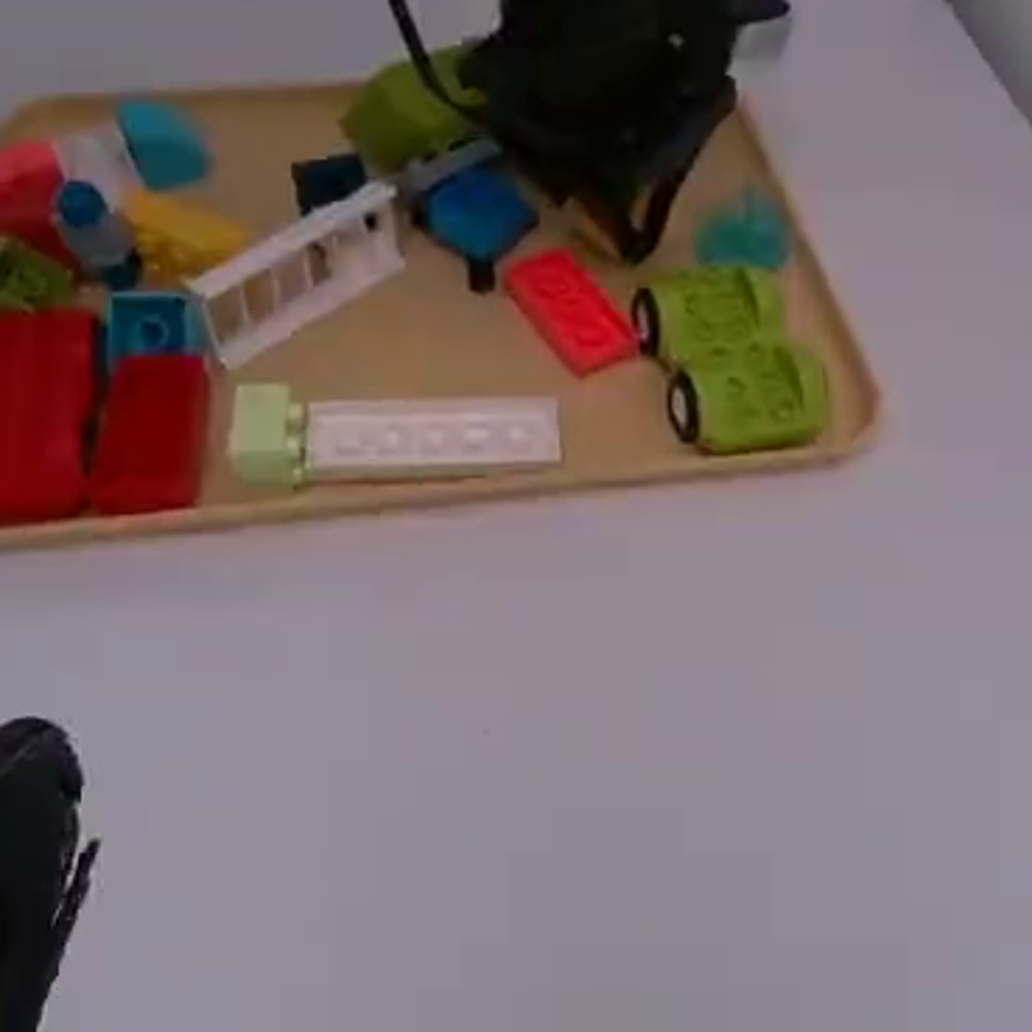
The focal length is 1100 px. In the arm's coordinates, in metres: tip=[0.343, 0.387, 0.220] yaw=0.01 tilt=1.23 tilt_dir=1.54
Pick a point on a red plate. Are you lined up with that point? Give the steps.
Red plate: pixel (571, 314)
Spot straight below the gripper: below the image
Offset right in the image: about 0.010 m
Offset up in the image: about 0.307 m
Image right, in the arm's axes = (cos(yaw), sin(yaw)) = (cos(0.01), sin(0.01)) = (1.000, 0.010)
Image up, in the arm's axes = (-sin(yaw), cos(yaw)) = (-0.010, 1.000)
Move = offset right * image right + offset up * image up = 0.010 * (1.000, 0.010) + 0.307 * (-0.010, 1.000) = (0.007, 0.307) m
Goal = tip + move = (0.343, 0.387) + (0.007, 0.307) = (0.350, 0.694) m
Length of the move = sqrt(0.007^2 + 0.307^2) = 0.307 m
Lined up (within 0.02 m)? 0.307 >= 0.02, so no
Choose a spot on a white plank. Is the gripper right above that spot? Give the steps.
White plank: pixel (434, 434)
Spot straight below the gripper: below the image
Offset right in the image: about -0.042 m
Offset up in the image: about 0.236 m
Image right, in the arm's axes = (cos(yaw), sin(yaw)) = (cos(0.01), sin(0.01)) = (1.000, 0.010)
Image up, in the arm's axes = (-sin(yaw), cos(yaw)) = (-0.010, 1.000)
Move = offset right * image right + offset up * image up = -0.042 * (1.000, 0.010) + 0.236 * (-0.010, 1.000) = (-0.044, 0.236) m
Goal = tip + move = (0.343, 0.387) + (-0.044, 0.236) = (0.299, 0.623) m
Length of the move = sqrt((-0.044)^2 + 0.236^2) = 0.240 m
Lined up (within 0.02 m)? 0.240 >= 0.02, so no
